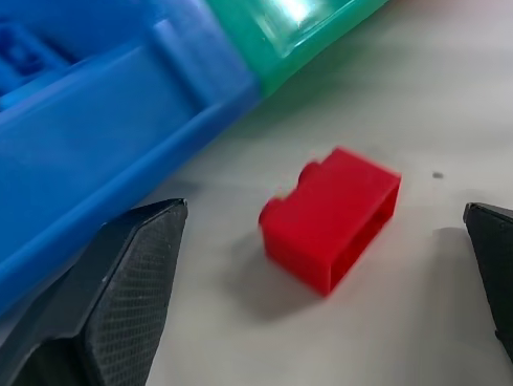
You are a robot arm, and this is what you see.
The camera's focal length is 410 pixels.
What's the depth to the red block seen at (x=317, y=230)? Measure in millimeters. Roughly 90 millimeters
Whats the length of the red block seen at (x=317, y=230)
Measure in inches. Roughly 1.3 inches
